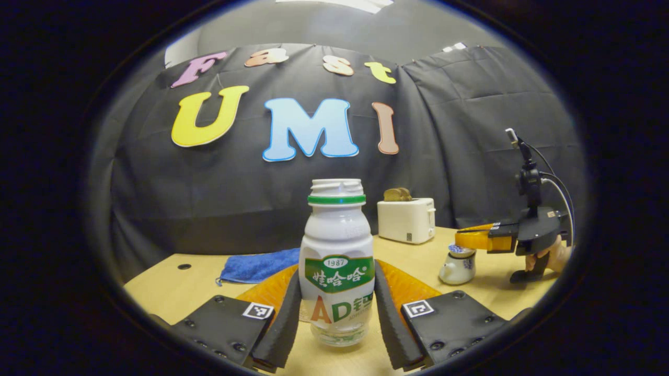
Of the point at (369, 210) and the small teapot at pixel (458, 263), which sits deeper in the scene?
point at (369, 210)
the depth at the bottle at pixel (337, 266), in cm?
9.1
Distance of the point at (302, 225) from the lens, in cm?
57.2
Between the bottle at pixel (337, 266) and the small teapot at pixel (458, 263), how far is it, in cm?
26.3
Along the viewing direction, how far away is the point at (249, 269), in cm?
34.0
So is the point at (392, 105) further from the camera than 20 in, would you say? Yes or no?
Yes
